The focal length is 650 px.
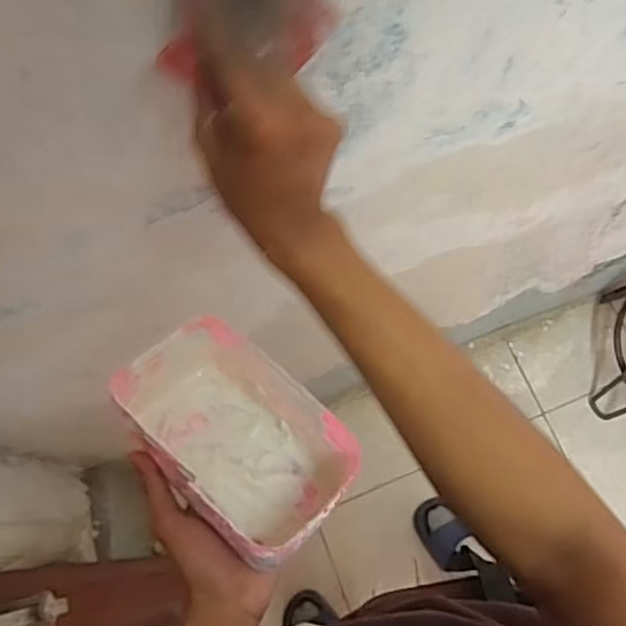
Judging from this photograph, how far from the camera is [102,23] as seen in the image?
390 millimetres

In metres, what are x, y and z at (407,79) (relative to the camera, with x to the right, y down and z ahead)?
(0.083, -0.205, 0.540)

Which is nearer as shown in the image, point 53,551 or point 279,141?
point 279,141

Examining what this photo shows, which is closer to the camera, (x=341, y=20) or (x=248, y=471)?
(x=341, y=20)

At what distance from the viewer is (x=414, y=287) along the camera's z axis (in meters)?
1.14

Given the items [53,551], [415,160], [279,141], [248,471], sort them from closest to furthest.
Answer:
[279,141], [248,471], [415,160], [53,551]

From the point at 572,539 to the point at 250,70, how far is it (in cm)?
31.6

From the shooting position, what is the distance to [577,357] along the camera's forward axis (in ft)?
5.36

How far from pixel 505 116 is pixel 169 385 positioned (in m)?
0.43

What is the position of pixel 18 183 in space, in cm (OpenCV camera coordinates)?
(-22.5, -10.3, 50.8)

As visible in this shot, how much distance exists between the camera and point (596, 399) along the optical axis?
1.54 m

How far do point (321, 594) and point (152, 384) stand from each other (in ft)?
3.51

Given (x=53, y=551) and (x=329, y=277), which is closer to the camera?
(x=329, y=277)

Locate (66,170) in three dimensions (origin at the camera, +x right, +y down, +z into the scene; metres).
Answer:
(-0.189, -0.113, 0.507)

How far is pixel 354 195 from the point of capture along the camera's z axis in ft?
2.25

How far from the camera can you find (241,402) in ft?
1.93

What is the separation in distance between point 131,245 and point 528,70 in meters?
0.42

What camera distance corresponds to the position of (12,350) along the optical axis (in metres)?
0.86

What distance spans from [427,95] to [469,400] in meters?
0.32

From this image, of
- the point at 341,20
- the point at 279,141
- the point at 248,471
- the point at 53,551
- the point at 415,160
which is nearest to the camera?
the point at 279,141

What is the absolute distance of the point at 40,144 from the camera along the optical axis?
1.546ft

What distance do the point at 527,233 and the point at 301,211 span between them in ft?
2.19

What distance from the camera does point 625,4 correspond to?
1.781ft
